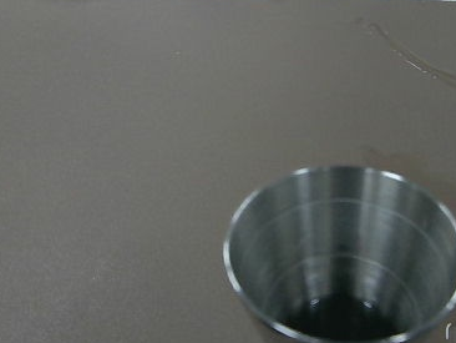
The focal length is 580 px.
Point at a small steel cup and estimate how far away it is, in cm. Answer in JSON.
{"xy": [348, 258], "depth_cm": 13.8}
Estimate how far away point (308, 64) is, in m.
0.419
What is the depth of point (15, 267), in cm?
25.8
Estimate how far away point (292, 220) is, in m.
0.132
